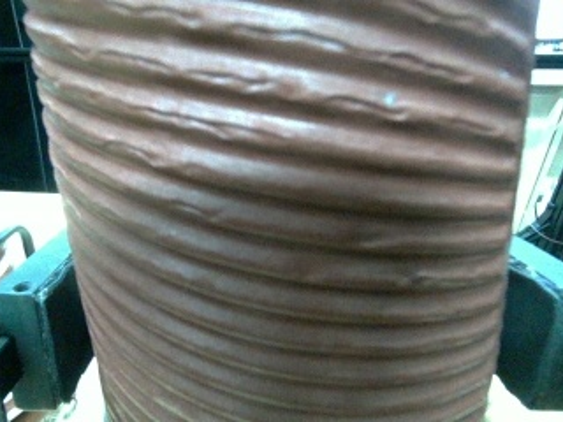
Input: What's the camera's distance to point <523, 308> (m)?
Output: Point <523, 308> sits 0.076 m from the camera.
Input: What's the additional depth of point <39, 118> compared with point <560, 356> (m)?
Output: The distance from the camera to point <39, 118> exceeds that to point <560, 356> by 1.165 m.
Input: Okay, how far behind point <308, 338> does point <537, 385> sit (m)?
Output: Behind point <308, 338>, at a greater camera distance, sits point <537, 385>, by 0.026 m.
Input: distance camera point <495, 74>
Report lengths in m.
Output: From the viewpoint of this photo, point <495, 74> is 0.045 m away.
